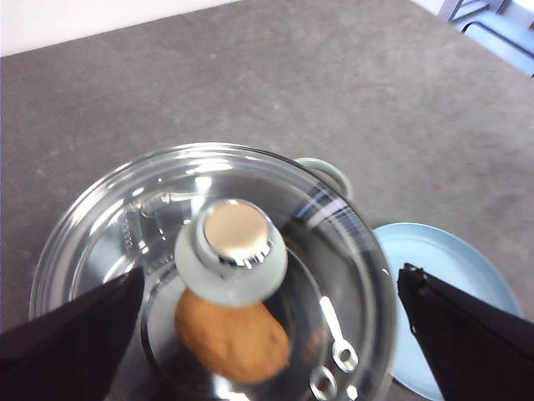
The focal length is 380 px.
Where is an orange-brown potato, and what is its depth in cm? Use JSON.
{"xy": [233, 341], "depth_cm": 27.7}
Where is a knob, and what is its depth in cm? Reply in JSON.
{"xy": [233, 251], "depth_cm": 21.9}
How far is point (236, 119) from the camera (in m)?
0.57
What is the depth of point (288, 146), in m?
0.55
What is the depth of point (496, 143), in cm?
64.0
